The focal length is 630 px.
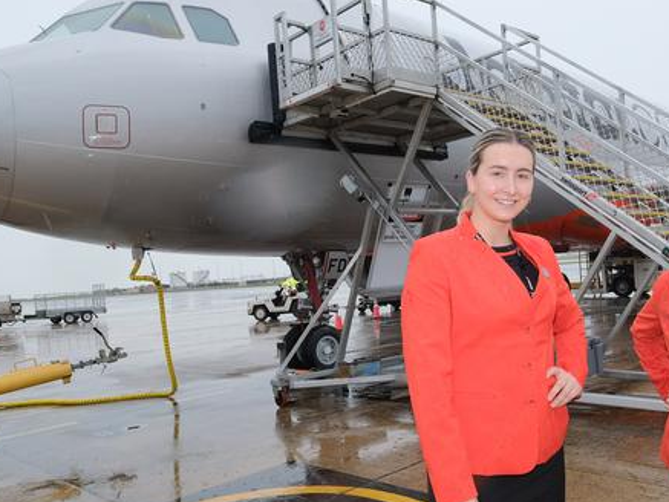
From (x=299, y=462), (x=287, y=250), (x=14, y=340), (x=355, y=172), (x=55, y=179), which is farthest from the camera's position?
(x=14, y=340)

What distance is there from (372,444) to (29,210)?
3927 mm

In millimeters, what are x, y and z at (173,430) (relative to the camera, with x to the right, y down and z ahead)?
(-1648, 1854, 6666)

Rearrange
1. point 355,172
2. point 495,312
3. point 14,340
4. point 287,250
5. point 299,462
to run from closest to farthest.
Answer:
1. point 495,312
2. point 299,462
3. point 355,172
4. point 287,250
5. point 14,340

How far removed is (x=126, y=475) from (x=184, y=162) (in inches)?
118

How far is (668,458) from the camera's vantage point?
87.0 inches

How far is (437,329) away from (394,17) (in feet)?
22.7

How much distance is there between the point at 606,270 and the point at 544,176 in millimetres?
19633

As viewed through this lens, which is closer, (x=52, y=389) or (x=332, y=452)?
(x=332, y=452)

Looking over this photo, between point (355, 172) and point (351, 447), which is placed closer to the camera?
point (351, 447)

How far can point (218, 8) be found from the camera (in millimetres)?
7113

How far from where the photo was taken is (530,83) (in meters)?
8.02

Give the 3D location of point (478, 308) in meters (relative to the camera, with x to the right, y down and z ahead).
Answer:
(0.43, 0.17, 1.88)

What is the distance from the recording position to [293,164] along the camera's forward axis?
7123 mm

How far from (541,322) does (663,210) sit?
508cm

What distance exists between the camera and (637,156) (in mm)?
10153

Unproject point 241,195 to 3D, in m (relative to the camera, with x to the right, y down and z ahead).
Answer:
(-1.02, -0.62, 7.07)

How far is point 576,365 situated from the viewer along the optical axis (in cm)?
213

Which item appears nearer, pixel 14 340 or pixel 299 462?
pixel 299 462

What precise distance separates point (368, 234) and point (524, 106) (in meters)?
2.47

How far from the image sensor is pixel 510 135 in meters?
2.00

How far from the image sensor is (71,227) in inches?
268

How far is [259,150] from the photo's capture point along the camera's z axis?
6.83m
